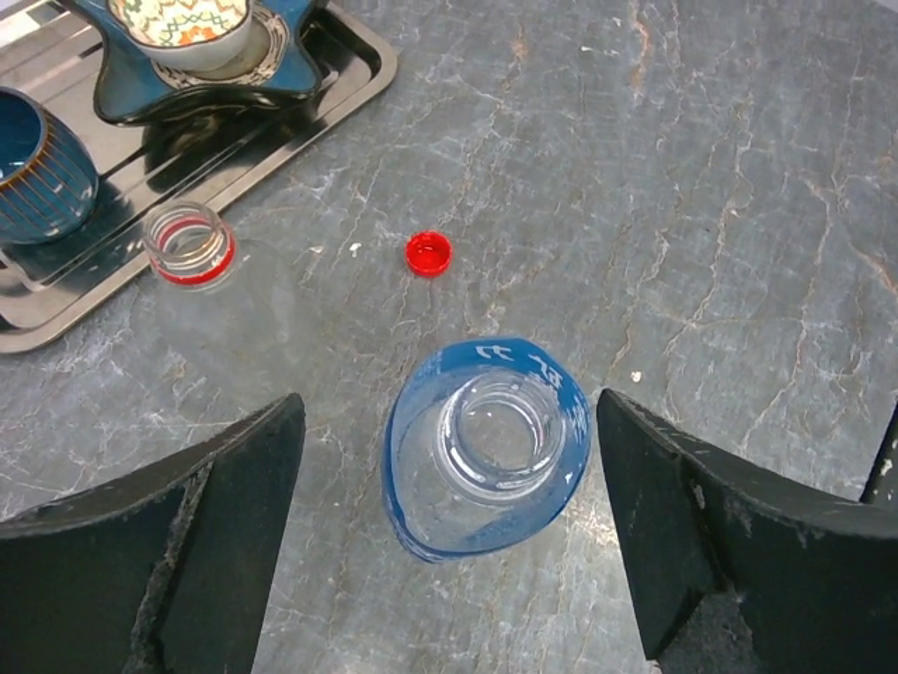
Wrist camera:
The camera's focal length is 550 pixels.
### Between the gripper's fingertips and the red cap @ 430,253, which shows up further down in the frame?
the gripper's fingertips

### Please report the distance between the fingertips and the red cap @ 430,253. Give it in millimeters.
around 233 mm

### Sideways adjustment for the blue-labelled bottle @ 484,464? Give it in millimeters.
right by 8 mm

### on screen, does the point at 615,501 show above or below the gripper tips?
below

